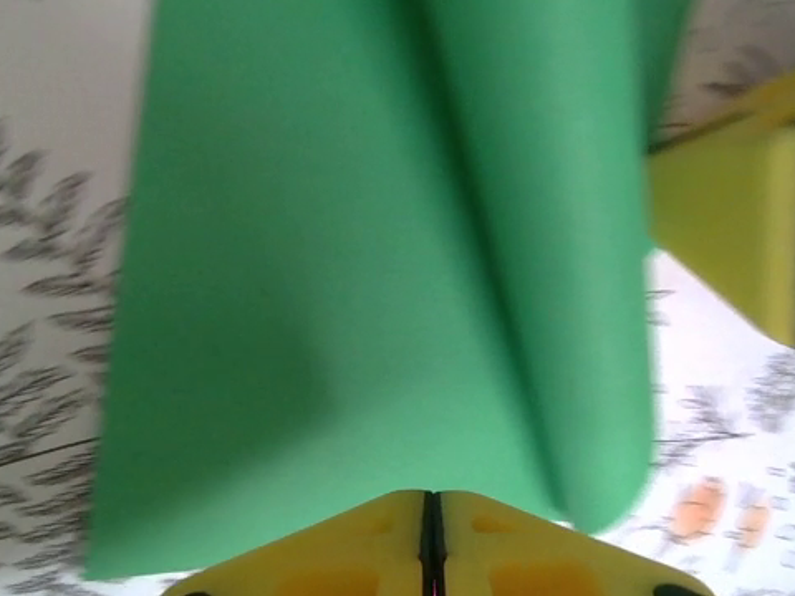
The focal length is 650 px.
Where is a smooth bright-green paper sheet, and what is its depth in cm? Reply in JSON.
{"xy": [385, 282], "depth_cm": 10.8}
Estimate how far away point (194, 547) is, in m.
0.104
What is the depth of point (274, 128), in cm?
9.4
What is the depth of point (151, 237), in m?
0.090
